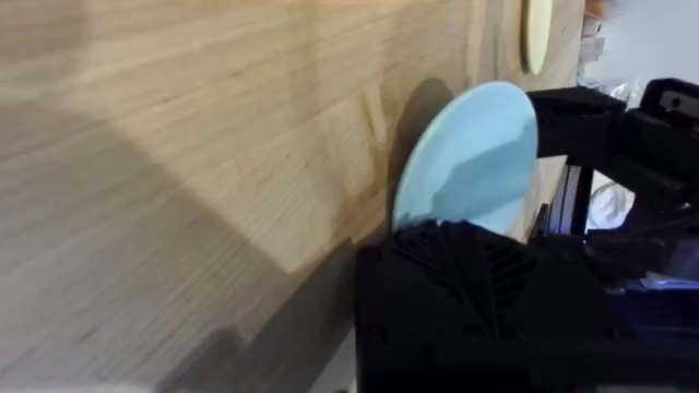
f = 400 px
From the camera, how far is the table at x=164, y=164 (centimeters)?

Around 8.8 cm.

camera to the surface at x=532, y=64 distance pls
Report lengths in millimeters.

That's 398 mm.

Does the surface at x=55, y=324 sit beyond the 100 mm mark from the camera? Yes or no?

no

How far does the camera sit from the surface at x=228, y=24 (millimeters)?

That's 97 mm.

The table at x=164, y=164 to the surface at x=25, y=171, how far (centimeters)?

Approximately 2.5 cm.

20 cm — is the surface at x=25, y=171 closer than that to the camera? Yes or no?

yes

